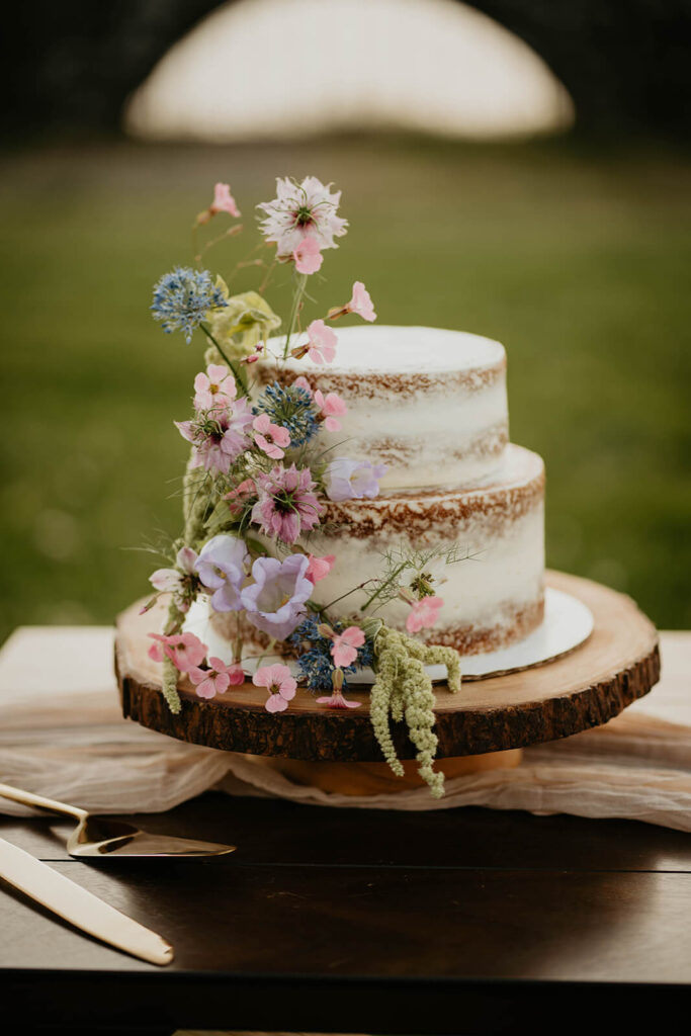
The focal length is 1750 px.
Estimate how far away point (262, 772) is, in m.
1.112
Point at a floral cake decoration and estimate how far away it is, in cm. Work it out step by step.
Location: (283, 495)
Endpoints: (225, 184), (399, 773)
Size in pixels = sqrt((399 - 225)^2 + (773 - 184)^2) = 614 px
True size: about 36.2 cm
Depth = focal length * true size / size in pixels = 1750 * 36.2 / 614 = 103.2 cm
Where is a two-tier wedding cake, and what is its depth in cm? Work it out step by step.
Location: (339, 495)
Endpoints: (276, 184), (434, 793)
Size in pixels = sqrt((434 - 276)^2 + (793 - 184)^2) = 629 px
True size: about 38.3 cm
Depth = focal length * true size / size in pixels = 1750 * 38.3 / 629 = 106.6 cm
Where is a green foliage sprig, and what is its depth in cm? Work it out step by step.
Location: (409, 698)
Endpoints: (403, 634), (436, 797)
Size in pixels = sqrt((436 - 403)^2 + (797 - 634)^2) = 166 px
True size: about 9.6 cm
Depth = focal length * true size / size in pixels = 1750 * 9.6 / 166 = 101.2 cm
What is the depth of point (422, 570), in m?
1.064
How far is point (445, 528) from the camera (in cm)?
106.6
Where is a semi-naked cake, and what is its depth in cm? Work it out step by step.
Location: (432, 482)
Endpoints: (376, 327), (491, 650)
Size in pixels = sqrt((491 - 376)^2 + (650 - 327)^2) = 343 px
True size: about 21.3 cm
Depth = focal length * true size / size in pixels = 1750 * 21.3 / 343 = 108.7 cm
